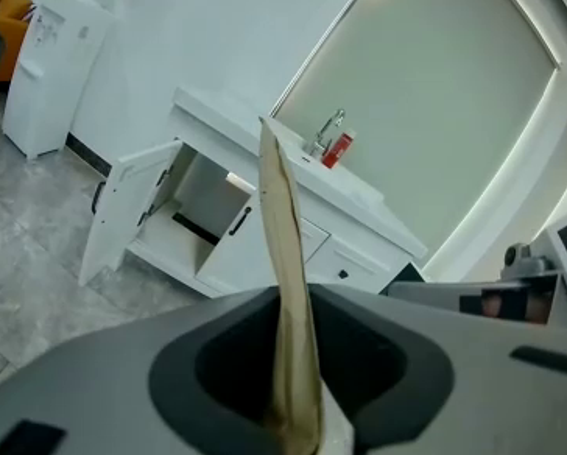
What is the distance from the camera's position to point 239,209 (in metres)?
1.242

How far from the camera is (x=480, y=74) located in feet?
3.356

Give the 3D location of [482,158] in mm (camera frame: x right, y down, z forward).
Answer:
(1414, -420, 1308)

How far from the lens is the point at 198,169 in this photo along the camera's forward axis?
1.121m

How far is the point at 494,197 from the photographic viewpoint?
135.7cm

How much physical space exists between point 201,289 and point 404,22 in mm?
1689

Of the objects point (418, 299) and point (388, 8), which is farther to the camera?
point (388, 8)

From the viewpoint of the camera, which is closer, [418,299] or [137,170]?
[418,299]

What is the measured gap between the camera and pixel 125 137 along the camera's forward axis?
106.4 cm

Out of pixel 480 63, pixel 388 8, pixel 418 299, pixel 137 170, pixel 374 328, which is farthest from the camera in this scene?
pixel 480 63

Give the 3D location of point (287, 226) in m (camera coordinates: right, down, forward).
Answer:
(0.002, 0.000, 0.119)

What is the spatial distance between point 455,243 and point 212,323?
77.14 inches

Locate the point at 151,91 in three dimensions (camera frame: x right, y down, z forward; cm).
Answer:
(-67.0, -64.2, 95.1)

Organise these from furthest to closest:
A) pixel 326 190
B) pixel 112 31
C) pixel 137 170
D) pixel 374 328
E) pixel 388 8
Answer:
pixel 388 8, pixel 112 31, pixel 326 190, pixel 137 170, pixel 374 328

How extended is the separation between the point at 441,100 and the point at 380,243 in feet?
3.490

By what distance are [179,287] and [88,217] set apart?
541 mm

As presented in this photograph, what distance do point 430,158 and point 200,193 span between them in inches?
55.19

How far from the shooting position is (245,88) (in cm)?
96.4

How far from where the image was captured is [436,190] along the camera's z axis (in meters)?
1.407

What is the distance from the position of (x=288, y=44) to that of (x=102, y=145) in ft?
3.767

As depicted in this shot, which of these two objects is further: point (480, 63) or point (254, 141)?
point (480, 63)

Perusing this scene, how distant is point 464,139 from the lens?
4.059 ft

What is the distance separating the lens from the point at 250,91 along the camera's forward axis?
3.188 ft
